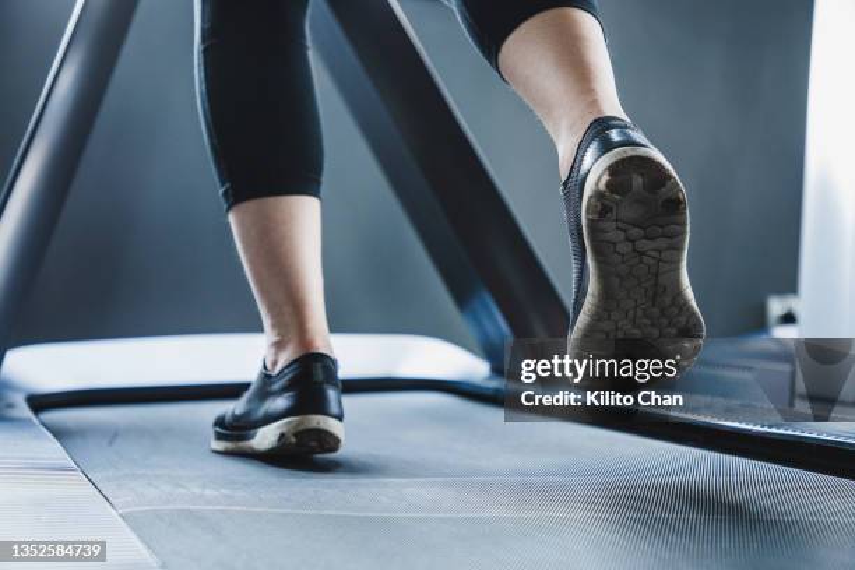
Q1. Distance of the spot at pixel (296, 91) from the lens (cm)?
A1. Roughly 159.4 centimetres.

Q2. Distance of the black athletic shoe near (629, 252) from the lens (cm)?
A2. Roughly 129.7 centimetres.

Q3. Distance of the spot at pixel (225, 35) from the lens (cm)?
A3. Roughly 157.3 centimetres.

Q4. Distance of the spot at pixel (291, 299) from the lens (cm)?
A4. Roughly 156.5 centimetres.

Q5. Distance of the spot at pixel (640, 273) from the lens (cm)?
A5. Roughly 130.4 centimetres.

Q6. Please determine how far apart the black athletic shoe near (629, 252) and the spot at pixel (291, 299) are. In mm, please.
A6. 434 millimetres

